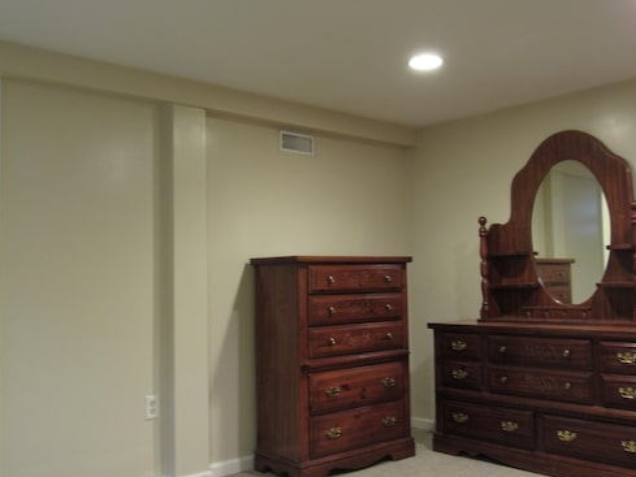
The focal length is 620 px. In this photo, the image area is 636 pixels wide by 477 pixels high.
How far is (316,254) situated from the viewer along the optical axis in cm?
424

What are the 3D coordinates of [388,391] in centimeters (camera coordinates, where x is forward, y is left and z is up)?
(379, -43, -94)

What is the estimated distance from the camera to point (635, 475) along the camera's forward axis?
3.06 metres

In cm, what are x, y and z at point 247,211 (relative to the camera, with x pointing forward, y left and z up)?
(389, 44, 17)

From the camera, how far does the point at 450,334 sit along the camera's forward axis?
397 centimetres

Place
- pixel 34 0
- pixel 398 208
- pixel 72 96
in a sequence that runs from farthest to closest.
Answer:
pixel 398 208 → pixel 72 96 → pixel 34 0

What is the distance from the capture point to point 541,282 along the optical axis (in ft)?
12.8

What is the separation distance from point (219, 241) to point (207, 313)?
1.48ft

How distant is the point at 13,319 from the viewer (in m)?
2.98

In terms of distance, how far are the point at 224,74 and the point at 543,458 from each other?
277cm

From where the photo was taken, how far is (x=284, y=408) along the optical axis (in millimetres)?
3539

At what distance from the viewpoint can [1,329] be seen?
9.65ft

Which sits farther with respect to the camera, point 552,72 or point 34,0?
point 552,72

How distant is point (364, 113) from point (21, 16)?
2.30 m

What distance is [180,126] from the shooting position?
11.5ft

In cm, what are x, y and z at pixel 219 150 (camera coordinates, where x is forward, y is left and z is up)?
(377, 59, 53)

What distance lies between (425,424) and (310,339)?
166cm

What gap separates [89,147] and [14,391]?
1.25m

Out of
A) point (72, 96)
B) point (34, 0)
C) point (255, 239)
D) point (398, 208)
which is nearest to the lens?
point (34, 0)

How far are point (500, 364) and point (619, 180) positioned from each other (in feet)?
4.20

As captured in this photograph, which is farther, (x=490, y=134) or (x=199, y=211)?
(x=490, y=134)

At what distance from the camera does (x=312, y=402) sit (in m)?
3.44

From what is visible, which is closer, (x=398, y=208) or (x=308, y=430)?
(x=308, y=430)
